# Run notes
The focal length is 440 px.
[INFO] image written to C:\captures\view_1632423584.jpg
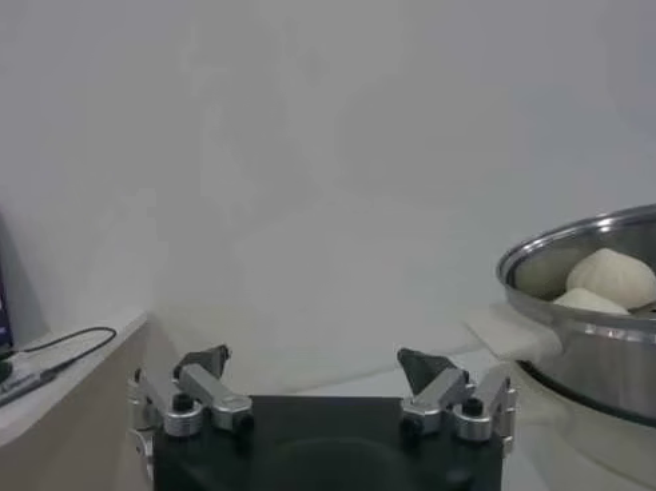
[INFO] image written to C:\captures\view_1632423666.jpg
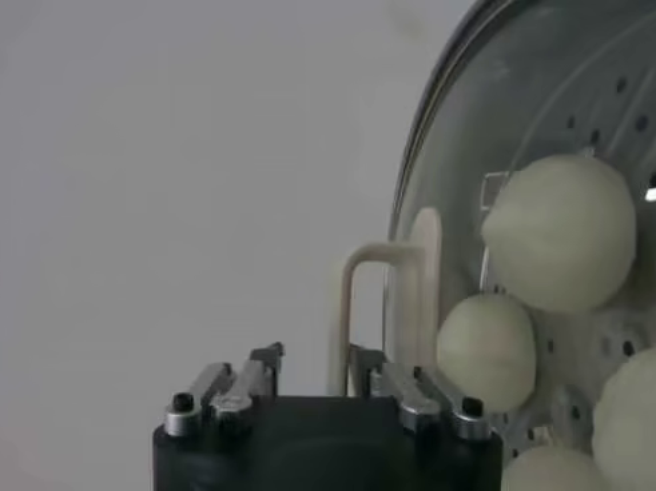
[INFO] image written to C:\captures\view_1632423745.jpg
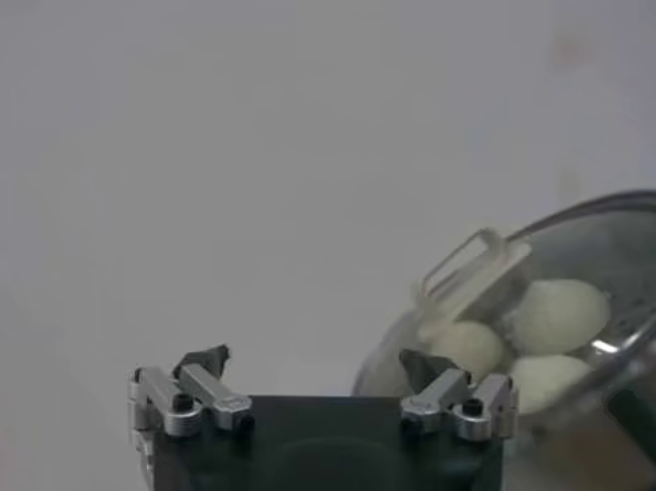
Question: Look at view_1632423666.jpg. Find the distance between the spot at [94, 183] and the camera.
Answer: It's about 51.9 centimetres away.

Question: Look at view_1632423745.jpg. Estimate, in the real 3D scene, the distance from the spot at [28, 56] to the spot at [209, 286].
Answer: I'd say 38.4 centimetres.

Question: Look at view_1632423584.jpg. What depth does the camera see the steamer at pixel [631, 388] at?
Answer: It's roughly 29.3 centimetres from the lens.

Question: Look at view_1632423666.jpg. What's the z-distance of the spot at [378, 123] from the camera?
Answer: It's about 54.2 centimetres away.

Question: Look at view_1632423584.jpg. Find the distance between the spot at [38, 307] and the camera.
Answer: Roughly 73.6 centimetres from the viewpoint.

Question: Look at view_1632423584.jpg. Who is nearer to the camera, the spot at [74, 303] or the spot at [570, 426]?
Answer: I'd say the spot at [570, 426].

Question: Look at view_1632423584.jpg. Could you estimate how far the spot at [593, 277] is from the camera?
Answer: Its depth is about 44.4 centimetres.

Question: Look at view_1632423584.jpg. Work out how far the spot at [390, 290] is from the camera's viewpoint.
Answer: 71.5 centimetres.

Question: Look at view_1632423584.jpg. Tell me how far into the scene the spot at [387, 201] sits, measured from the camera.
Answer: It's 69.4 centimetres away.

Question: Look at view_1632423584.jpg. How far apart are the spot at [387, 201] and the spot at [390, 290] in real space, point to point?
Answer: 14.1 centimetres or so.

